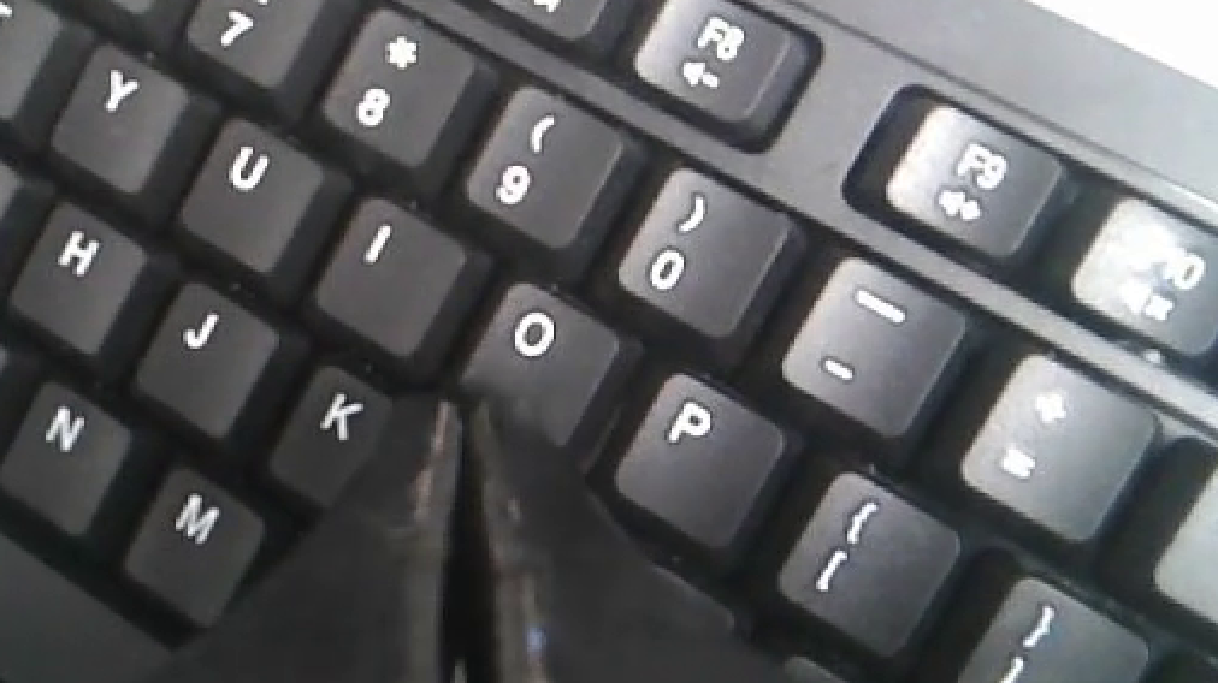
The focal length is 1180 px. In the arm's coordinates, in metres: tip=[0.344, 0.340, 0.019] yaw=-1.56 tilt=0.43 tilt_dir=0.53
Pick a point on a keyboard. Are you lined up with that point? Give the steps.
Keyboard: at (191, 80)
Going straight down, the gripper lands at: (481, 523)
Error right in the image ≈ -0.037 m
Error up in the image ≈ 0.049 m
Image right, in the arm's axes = (cos(yaw), sin(yaw)) = (cos(-1.56), sin(-1.56)) = (0.011, -1.000)
Image up, in the arm's axes = (-sin(yaw), cos(yaw)) = (1.000, 0.011)
Move = error right × image right + error up × image up = -0.037 × (0.011, -1.000) + 0.049 × (1.000, 0.011) = (0.049, 0.038) m
New position = tip + move = (0.344, 0.340) + (0.049, 0.038) = (0.393, 0.378) m
Distance to move = √(0.049² + 0.038²) = 0.062 m
Lined up (within 0.02 m)? 0.062 ≥ 0.02, so no
